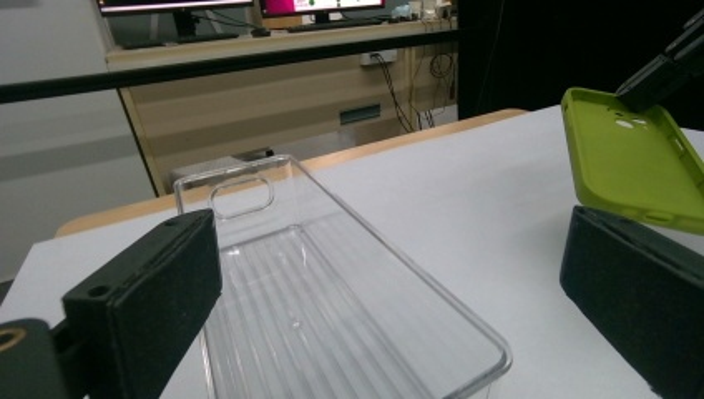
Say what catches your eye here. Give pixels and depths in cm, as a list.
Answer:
- case (636, 157): 24.6 cm
- tray (332, 306): 25.2 cm

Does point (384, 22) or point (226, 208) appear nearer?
point (226, 208)

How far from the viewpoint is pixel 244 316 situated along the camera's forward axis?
9.87 inches

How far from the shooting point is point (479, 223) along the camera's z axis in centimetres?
33.6

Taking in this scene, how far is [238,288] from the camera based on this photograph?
27.7cm

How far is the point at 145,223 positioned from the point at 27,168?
1121 millimetres

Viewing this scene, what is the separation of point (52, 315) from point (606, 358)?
0.375m

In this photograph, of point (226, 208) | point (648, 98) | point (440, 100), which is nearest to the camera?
point (648, 98)

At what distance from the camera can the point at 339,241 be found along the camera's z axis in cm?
26.7

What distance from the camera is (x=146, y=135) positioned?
130.7cm

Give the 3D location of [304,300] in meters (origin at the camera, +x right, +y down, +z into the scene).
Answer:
(-0.035, 0.073, 0.260)

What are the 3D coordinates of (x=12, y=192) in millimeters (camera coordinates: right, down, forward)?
(-1091, -22, 1143)

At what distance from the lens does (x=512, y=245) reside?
11.90 inches

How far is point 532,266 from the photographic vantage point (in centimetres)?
27.5

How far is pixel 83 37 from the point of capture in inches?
42.85

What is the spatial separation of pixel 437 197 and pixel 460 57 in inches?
55.08

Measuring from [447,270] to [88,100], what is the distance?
133.4 centimetres

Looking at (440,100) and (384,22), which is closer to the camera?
(384,22)
